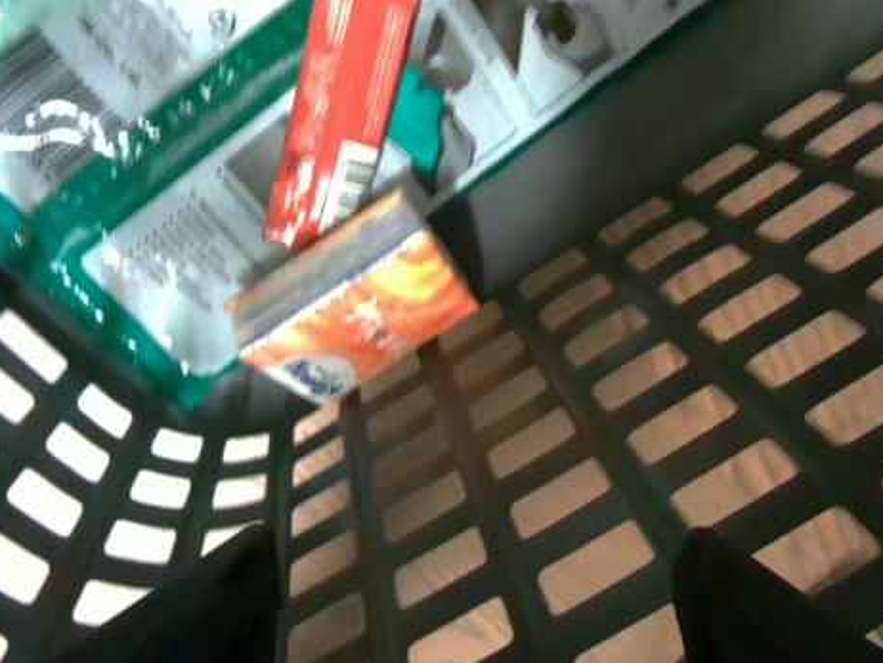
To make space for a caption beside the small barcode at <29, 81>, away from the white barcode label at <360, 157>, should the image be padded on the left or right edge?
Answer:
left
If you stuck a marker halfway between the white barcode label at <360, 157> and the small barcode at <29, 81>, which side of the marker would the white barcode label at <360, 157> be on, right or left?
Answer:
right
